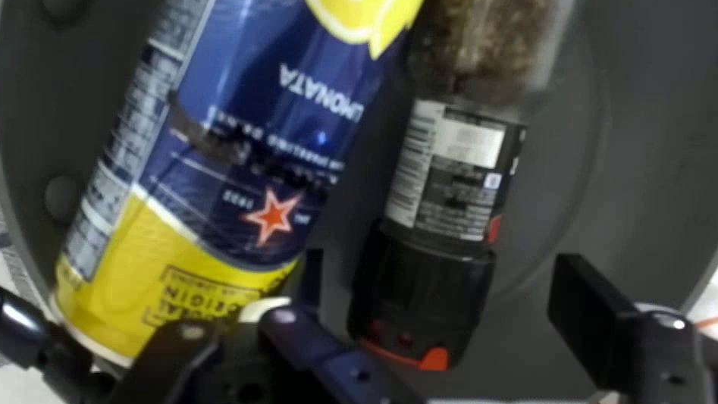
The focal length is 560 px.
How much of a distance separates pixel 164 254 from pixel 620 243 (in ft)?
0.525

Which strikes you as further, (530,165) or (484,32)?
(530,165)

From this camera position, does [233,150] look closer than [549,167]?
Yes

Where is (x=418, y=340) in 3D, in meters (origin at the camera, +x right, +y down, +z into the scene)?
(0.017, 0.040, 0.158)

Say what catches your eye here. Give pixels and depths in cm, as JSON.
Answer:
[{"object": "pan", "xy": [672, 114], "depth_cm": 19.0}, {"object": "spice bottle", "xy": [453, 173], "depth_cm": 15.3}]

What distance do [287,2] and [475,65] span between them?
0.060 meters

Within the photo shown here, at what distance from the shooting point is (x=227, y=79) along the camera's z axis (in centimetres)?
10.8

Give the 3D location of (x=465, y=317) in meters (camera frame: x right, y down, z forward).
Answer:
(0.030, 0.033, 0.159)

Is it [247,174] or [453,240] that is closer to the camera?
[247,174]

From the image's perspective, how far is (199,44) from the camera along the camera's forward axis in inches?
4.25

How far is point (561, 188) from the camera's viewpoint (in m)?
0.212

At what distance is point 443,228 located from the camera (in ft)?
0.511

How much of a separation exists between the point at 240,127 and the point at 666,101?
0.150 m

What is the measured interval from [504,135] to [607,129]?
74mm

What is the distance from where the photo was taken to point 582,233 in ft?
0.694

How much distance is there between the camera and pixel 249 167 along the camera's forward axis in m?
0.113

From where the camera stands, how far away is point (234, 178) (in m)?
0.113

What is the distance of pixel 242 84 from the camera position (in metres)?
0.108
